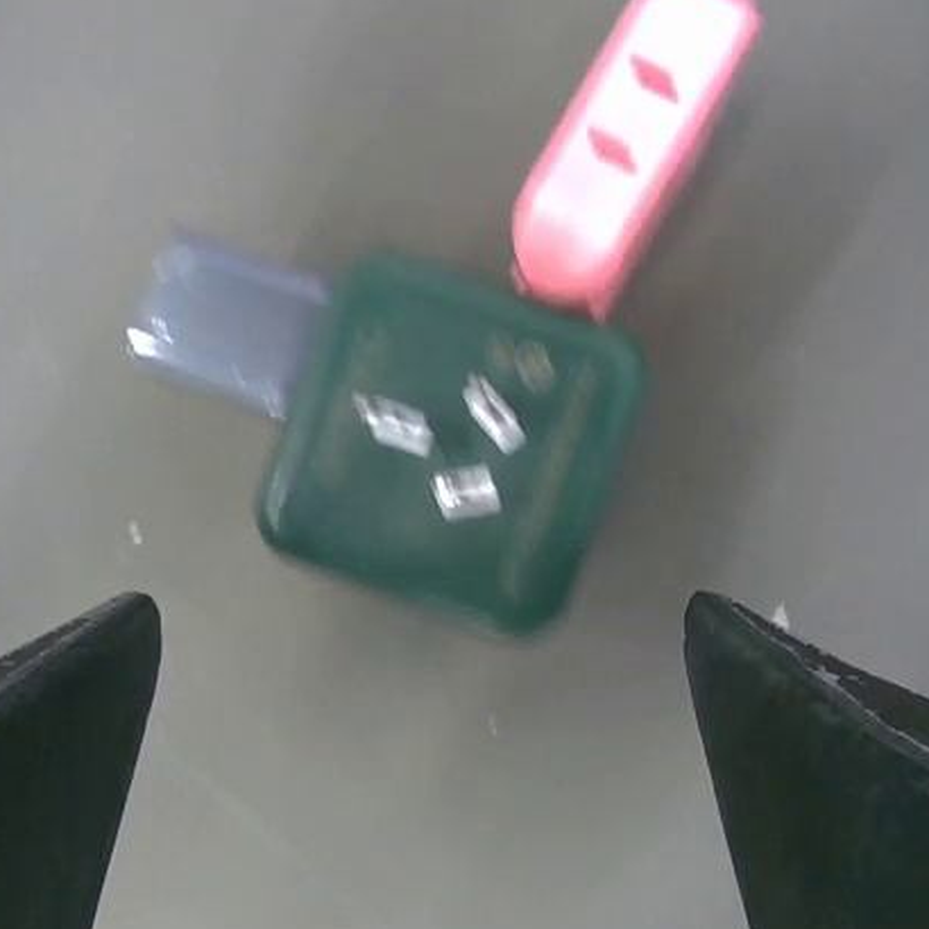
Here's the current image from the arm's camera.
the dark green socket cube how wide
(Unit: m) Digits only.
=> 0.055
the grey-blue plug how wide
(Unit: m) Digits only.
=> 0.031
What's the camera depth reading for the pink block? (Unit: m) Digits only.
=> 0.135
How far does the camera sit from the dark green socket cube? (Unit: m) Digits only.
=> 0.147
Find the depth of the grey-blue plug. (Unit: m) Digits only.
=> 0.160
